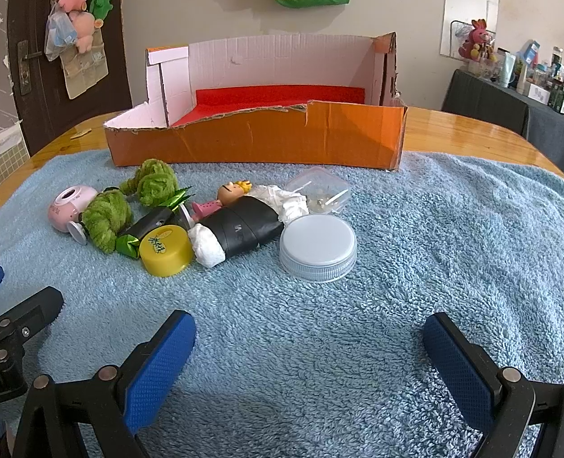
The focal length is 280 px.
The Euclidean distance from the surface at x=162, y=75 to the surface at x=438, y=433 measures 36.1cm.
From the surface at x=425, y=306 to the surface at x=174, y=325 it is 10.1cm.
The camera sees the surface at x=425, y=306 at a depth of 10.3cm.
